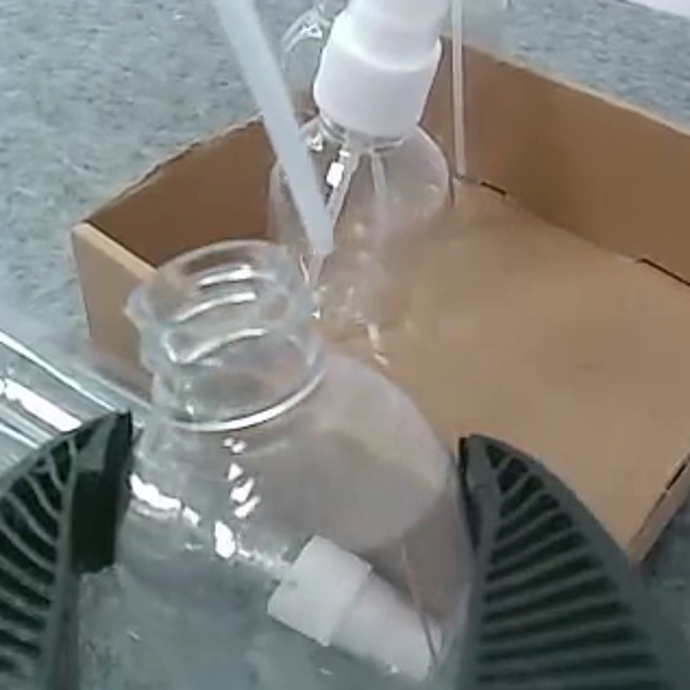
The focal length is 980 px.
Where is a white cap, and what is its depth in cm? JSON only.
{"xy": [382, 51], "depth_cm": 19.1}
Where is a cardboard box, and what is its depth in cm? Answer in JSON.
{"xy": [638, 266], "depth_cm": 31.8}
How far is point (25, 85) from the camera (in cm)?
40.8
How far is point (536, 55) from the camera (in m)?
0.425
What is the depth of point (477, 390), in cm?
28.6
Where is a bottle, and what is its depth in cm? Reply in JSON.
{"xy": [382, 170], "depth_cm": 22.4}
